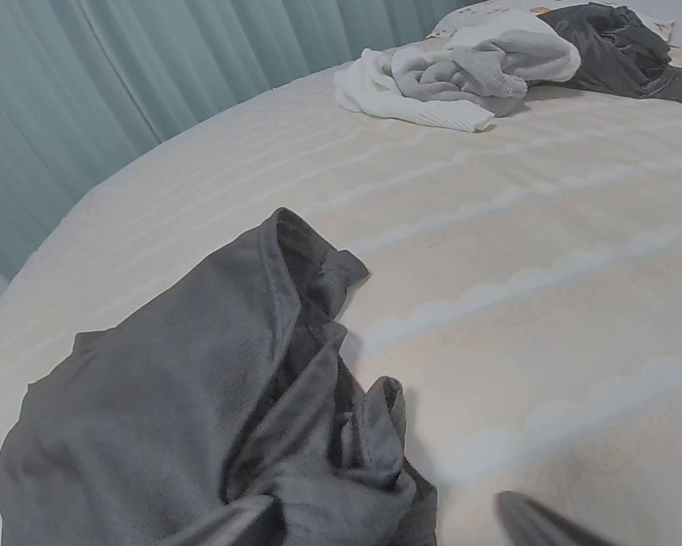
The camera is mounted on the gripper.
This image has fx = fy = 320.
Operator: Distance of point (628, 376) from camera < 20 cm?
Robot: yes
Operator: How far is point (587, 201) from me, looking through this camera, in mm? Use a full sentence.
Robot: Point (587, 201) is at a depth of 188 mm.
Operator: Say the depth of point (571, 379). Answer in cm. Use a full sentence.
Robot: The distance from the camera to point (571, 379) is 10.9 cm.
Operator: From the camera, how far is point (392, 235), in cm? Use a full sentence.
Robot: The z-distance from the camera to point (392, 235) is 22.2 cm.
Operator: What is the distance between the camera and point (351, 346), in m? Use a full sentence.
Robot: Relative to the camera, point (351, 346) sits at a depth of 0.165 m.
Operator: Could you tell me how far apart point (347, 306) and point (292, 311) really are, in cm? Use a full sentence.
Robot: distance from point (347, 306) to point (292, 311) is roughly 4.1 cm
